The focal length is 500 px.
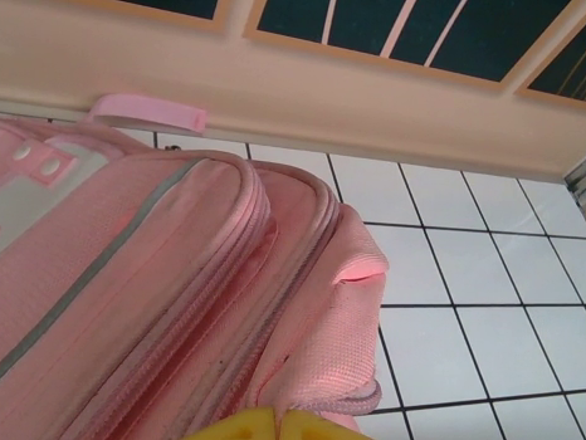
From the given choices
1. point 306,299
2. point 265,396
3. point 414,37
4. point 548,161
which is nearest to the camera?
point 265,396

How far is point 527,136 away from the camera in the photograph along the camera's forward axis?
0.705 m

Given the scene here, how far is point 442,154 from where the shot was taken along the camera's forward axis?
0.684m

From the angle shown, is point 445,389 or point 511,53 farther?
point 511,53

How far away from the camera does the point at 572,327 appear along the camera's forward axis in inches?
22.60

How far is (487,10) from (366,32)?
126 mm

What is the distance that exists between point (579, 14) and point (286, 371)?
59.7cm

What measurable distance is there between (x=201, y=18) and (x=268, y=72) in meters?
0.091

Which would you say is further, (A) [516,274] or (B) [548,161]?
(B) [548,161]

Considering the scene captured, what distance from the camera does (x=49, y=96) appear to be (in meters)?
0.484

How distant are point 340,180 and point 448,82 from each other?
0.171 meters

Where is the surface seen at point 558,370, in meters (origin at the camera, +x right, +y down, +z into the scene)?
(0.282, 0.159, 0.527)

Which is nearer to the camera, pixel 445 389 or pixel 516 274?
pixel 445 389

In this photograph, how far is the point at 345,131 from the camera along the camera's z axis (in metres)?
0.619

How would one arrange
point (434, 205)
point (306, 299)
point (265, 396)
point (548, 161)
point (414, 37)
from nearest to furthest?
point (265, 396) < point (306, 299) < point (414, 37) < point (434, 205) < point (548, 161)

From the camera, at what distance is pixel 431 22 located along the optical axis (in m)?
0.520

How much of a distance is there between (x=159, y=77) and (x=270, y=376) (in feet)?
1.489

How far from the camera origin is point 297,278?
0.134 m

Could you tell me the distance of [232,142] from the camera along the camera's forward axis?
0.546 metres

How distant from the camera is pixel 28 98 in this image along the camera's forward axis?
0.477 m

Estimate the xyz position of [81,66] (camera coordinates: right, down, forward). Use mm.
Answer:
(-201, -146, 471)

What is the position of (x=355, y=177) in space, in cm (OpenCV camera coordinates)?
(7.2, -4.8, 58.5)

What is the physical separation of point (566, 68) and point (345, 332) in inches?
24.63
